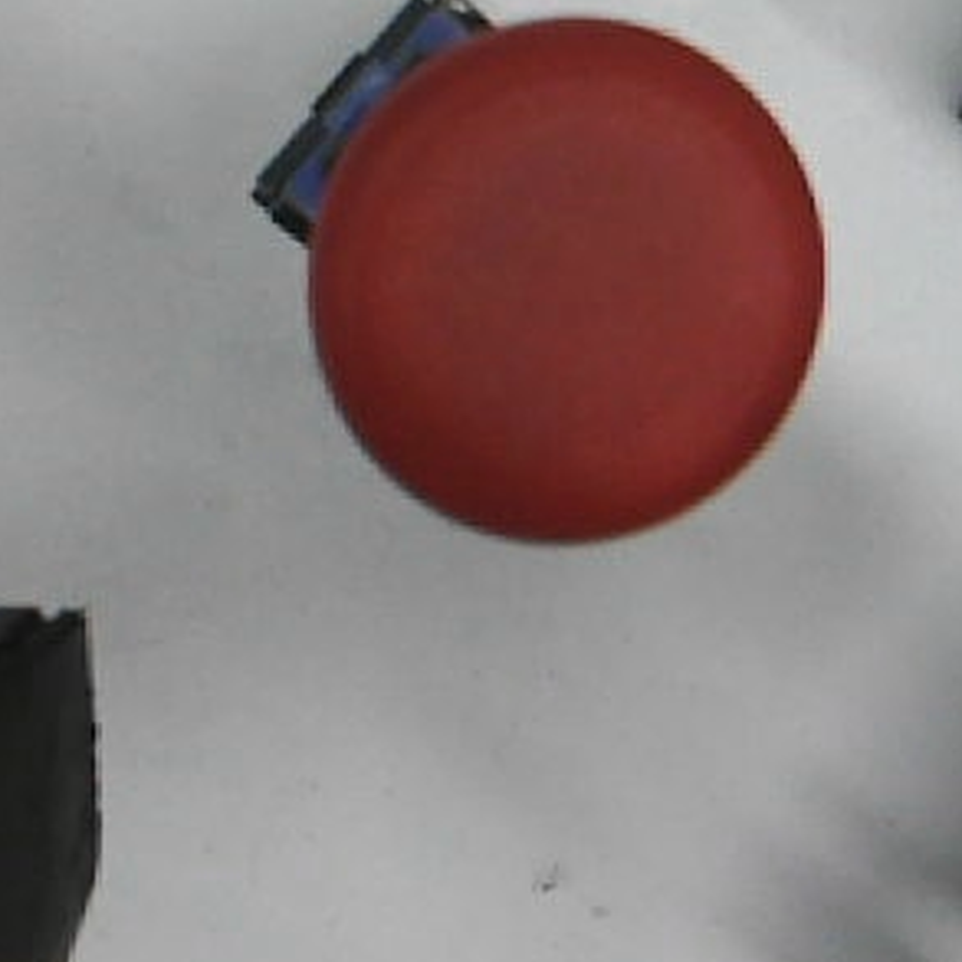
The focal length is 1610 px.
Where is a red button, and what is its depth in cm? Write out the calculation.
Position in the image: (569, 234)
Edges: (382, 464), (751, 95)
Span in pixels = √((751 - 382)² + (464 - 95)²) = 522 px
Physical span ≈ 3.8 cm
Depth = focal length × physical span / span in pixels = 1610 × 3.8 / 522 = 11.7 cm
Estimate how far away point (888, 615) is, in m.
0.208
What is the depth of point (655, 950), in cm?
21.1
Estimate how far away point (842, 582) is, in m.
0.206
